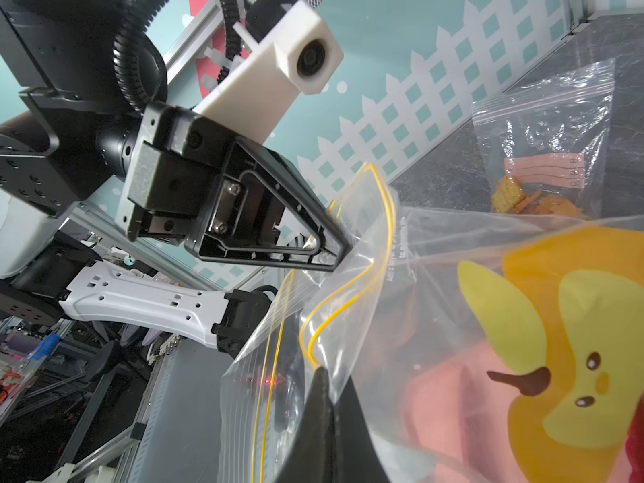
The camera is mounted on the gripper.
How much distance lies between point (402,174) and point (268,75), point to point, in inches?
Approx. 18.6 inches.

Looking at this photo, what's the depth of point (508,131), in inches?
Approx. 12.7 inches.

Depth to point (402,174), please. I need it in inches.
Approx. 22.5 inches.

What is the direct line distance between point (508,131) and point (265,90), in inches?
Approx. 12.5 inches.

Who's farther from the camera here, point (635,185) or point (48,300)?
Point (48,300).

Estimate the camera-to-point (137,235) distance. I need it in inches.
Approx. 5.4 inches.

